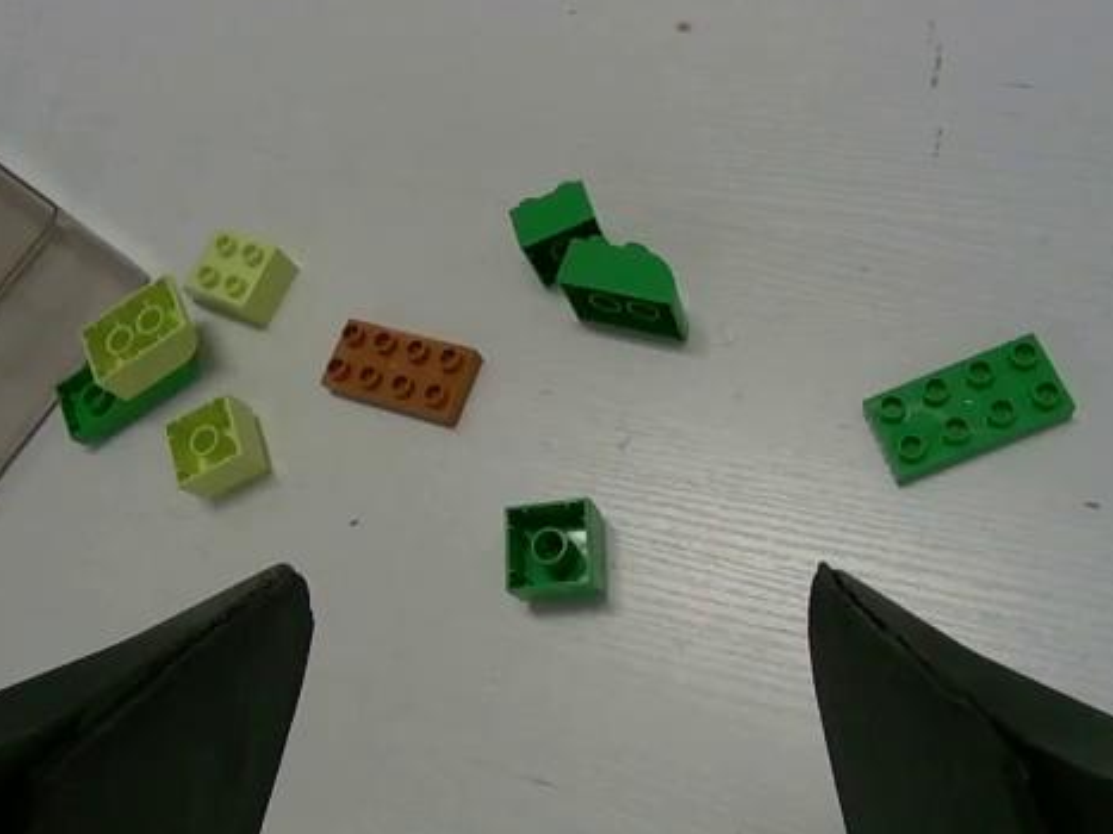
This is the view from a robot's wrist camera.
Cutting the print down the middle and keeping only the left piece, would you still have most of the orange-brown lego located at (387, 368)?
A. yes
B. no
A.
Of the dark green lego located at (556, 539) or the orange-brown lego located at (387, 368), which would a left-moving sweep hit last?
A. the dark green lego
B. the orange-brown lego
B.
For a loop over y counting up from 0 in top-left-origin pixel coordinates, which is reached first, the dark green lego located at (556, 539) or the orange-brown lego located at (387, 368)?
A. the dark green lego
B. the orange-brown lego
B.
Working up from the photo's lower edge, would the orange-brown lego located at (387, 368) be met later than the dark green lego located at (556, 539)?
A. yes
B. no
A.
